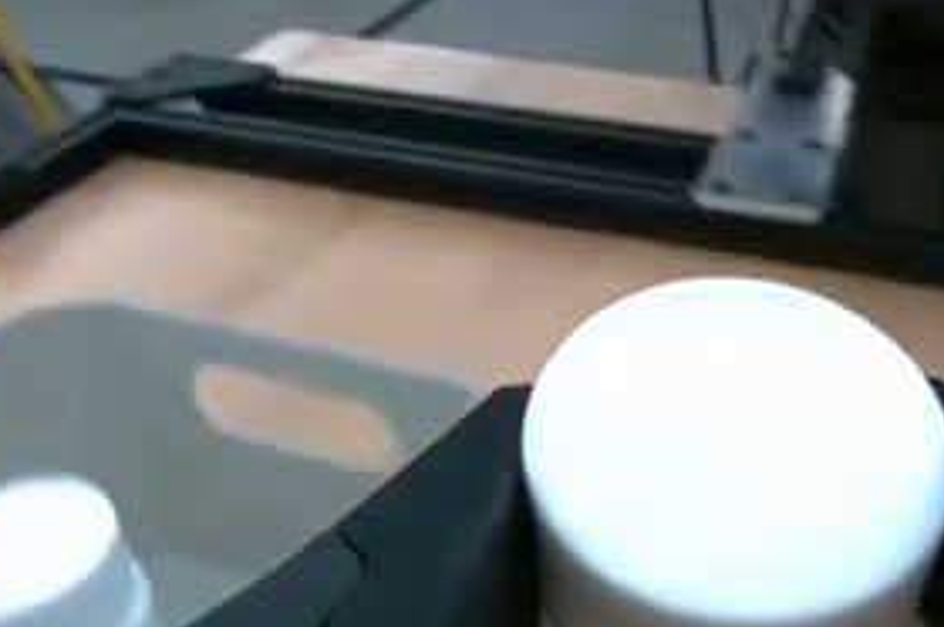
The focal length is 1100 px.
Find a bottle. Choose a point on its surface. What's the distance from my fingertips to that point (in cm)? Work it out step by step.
Where the fingertips would meet: pixel (710, 421), depth ~ 11.0 cm
Bottle: pixel (740, 433), depth ~ 9.0 cm
Ahead = object depth - fingertip depth = 9.0 - 11.0 = -2.0 cm
Right of the fingertips ~ 0.1 cm
Down from the fingertips ~ -0.2 cm
Distance = sqrt(ahead**2 + right**2 + down**2) = sqrt((-2.0)**2 + 0.1**2 + (-0.2)**2) = 2.0 cm
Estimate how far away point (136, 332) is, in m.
0.269
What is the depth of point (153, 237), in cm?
46.0
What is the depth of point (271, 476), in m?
0.276
